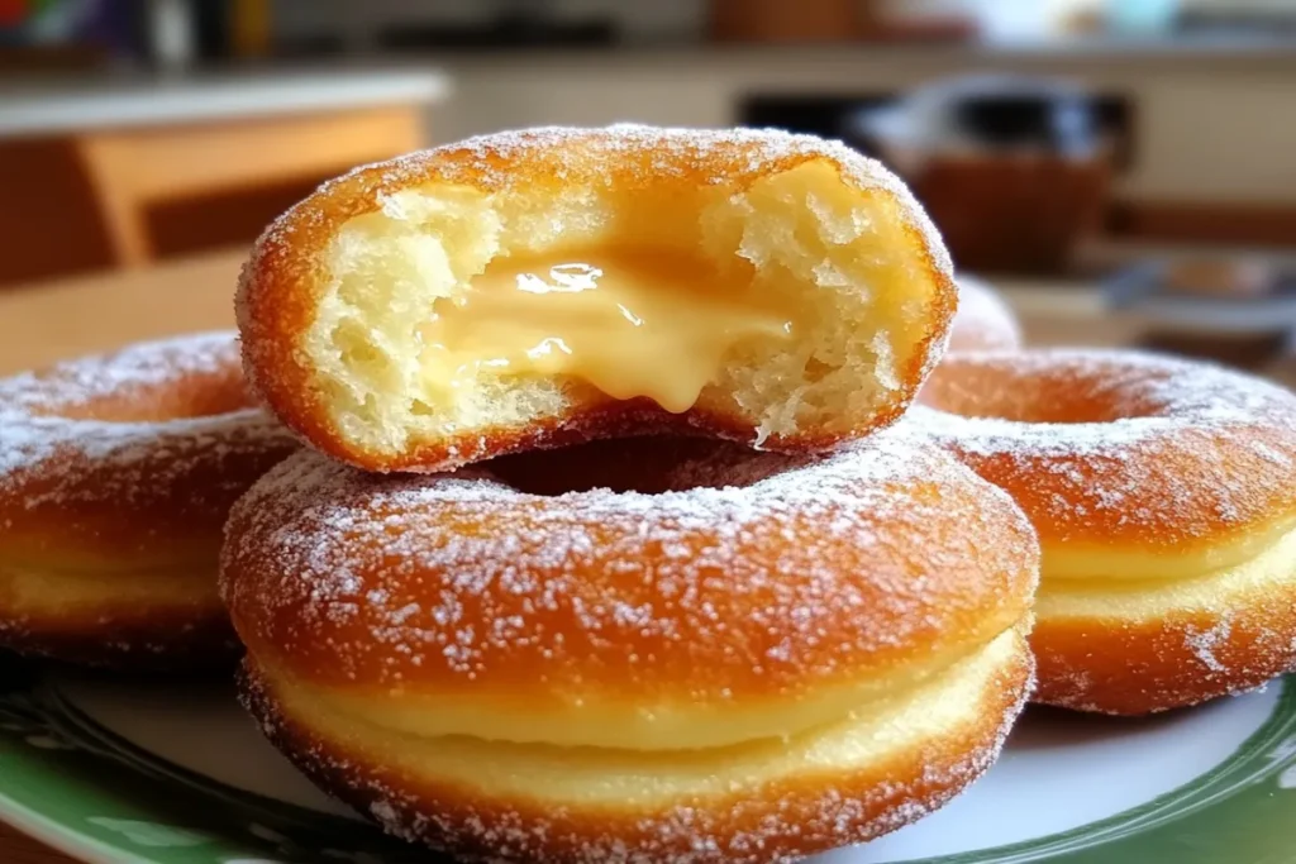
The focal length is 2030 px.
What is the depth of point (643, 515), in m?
0.204
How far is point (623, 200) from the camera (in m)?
0.226
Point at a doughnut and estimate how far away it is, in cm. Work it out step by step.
Position in the image: (595, 297)
Edge pixels: (243, 318), (948, 276)
Size in the image = sqrt((948 - 243)^2 + (318 - 276)^2) = 706 px
Physical size ≈ 7.8 cm
Depth = focal length * physical size / size in the image = 2030 * 7.8 / 706 = 22.4 cm
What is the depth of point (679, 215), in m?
0.227
